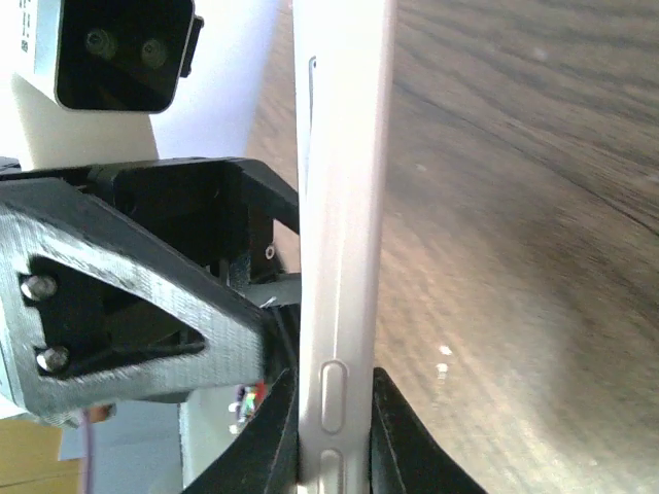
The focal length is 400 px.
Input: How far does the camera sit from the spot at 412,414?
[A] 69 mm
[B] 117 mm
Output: A
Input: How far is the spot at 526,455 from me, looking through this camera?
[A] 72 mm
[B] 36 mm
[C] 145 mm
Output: C
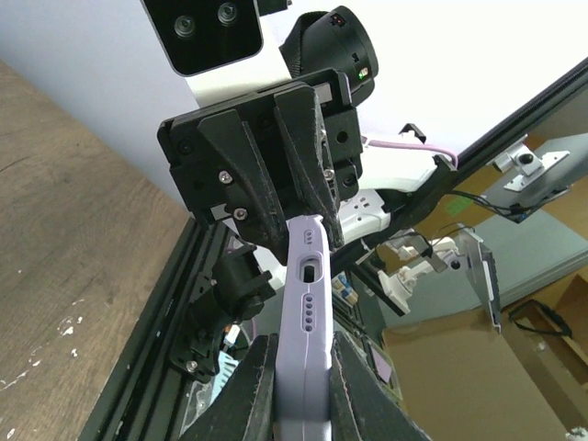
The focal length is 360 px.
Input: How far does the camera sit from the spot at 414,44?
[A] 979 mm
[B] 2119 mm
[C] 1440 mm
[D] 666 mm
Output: D
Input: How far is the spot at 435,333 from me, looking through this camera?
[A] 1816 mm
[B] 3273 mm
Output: B
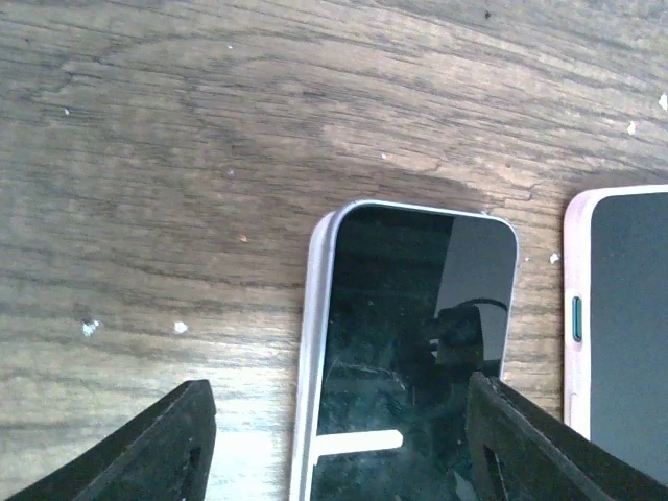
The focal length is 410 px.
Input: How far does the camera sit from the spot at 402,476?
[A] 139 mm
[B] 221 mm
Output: A
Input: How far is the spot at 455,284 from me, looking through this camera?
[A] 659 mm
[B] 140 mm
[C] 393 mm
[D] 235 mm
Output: B
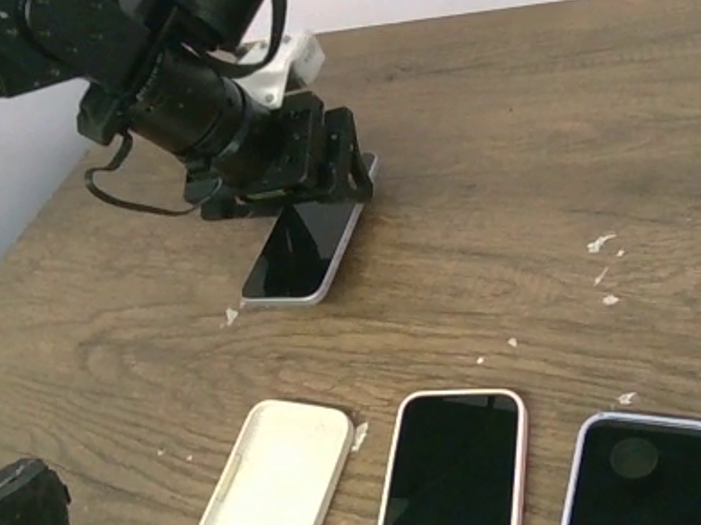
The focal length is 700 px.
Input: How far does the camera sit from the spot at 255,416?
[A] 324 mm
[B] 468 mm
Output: B
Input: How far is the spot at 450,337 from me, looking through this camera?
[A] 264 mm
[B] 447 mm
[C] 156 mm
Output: B
